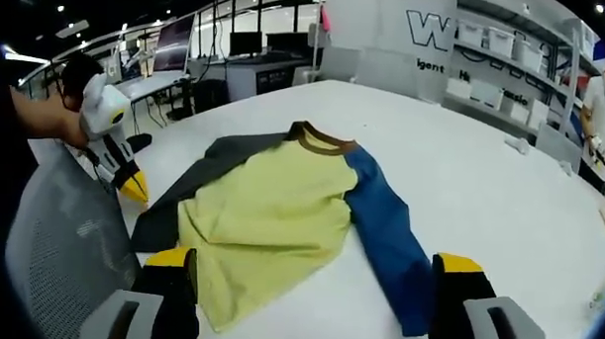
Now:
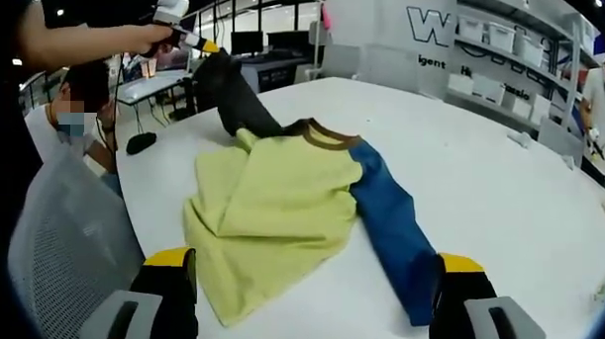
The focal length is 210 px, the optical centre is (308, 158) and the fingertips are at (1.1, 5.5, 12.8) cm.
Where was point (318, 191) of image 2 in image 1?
[312, 198]
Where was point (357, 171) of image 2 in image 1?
[353, 178]
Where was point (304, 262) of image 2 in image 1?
[297, 270]
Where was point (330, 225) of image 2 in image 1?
[323, 234]
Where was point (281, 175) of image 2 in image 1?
[276, 181]
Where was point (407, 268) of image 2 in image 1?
[401, 278]
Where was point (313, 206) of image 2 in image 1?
[307, 213]
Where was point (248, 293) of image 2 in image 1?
[241, 300]
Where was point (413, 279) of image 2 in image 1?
[407, 288]
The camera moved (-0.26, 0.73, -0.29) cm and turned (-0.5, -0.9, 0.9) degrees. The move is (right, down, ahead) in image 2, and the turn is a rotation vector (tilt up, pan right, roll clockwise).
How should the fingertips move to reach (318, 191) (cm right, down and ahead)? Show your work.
Same point in image 1: (312, 198)
Lens distortion: small
With the camera's turn undone = (312, 198) rotated by (0.5, 0.9, -0.9) degrees = (316, 196)
Parallax in y = 196 - 191 = 5 px, too small to triangulate
Estimated depth ~ 28.9 cm
Right of the camera = (x - centre x) * depth / focal length = (318 - 308) * 28.9 / 210 = 1.4 cm
Down from the camera = (y - centre y) * depth / focal length = (191 - 158) * 28.9 / 210 = 4.5 cm
Offset = (right, down, depth) - fingertips = (1.4, 4.5, 28.9) - (1.1, 5.5, 12.8) = (0.3, -1.0, 16.1) cm
Between the fingers? no
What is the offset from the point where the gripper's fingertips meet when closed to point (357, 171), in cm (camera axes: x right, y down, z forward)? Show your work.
Same point in image 1: (353, 178)
Lens distortion: small
With the camera's turn undone = (353, 178) rotated by (0.5, 0.9, -0.9) degrees = (357, 175)
Parallax in y = 175 - 171 = 4 px, too small to triangulate
Estimated depth ~ 32.6 cm
Right of the camera ~ 7.8 cm
Down from the camera ~ 2.1 cm
Offset = (right, down, depth) - fingertips = (7.8, 2.1, 32.6) - (1.1, 5.5, 12.8) = (6.7, -3.4, 19.8) cm
Between the fingers? no
